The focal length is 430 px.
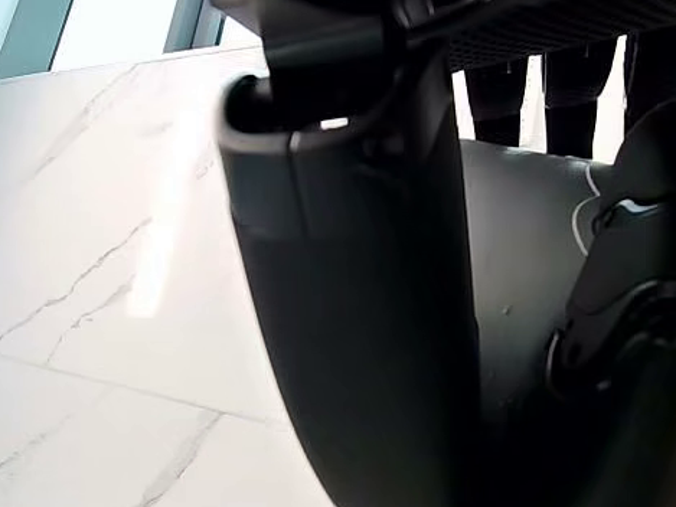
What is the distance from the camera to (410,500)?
0.226 feet

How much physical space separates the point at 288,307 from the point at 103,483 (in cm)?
66.7

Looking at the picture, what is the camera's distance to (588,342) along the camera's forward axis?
59 millimetres

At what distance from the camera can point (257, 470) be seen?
50.2 cm

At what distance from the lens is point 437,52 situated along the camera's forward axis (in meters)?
0.051

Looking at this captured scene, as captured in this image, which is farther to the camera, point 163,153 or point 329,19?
point 163,153

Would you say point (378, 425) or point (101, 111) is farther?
point (101, 111)

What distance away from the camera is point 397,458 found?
0.065 meters

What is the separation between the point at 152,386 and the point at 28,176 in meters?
0.528

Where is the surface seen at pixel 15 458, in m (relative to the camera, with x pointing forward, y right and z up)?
(0.653, -0.463, -0.296)

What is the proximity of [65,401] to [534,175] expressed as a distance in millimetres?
730

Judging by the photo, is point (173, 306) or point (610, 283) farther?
point (173, 306)

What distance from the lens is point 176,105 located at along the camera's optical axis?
741mm

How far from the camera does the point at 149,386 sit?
0.597 metres

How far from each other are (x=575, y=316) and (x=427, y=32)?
4.7 centimetres

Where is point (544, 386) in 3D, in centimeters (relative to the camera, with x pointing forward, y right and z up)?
(6.9, 3.4, -2.2)

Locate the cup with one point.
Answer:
[518,261]

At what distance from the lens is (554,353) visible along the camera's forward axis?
0.223ft
